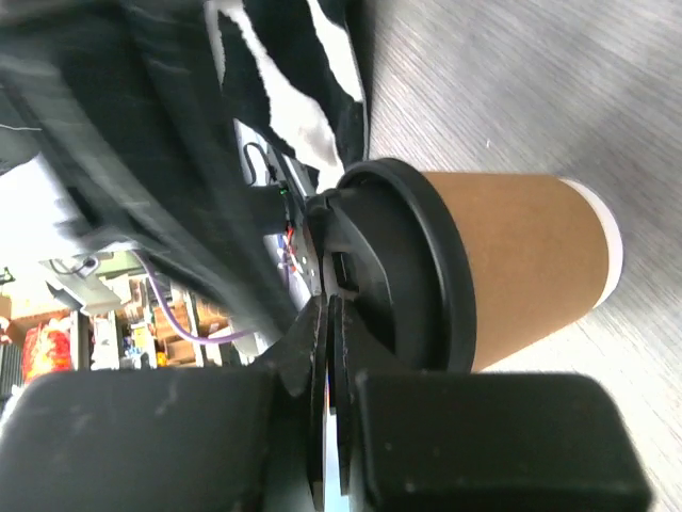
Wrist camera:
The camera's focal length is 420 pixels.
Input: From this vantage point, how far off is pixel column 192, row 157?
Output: 5.0 inches
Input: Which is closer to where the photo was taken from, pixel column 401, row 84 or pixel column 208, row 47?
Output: pixel column 208, row 47
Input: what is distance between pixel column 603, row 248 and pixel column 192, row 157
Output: 5.8 inches
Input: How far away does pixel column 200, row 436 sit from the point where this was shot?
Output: 1.2 inches
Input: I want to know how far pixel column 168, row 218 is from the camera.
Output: 4.9 inches
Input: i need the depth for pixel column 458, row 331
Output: 4.6 inches
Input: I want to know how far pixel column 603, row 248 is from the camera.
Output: 6.0 inches
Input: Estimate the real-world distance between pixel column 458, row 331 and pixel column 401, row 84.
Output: 8.1 inches
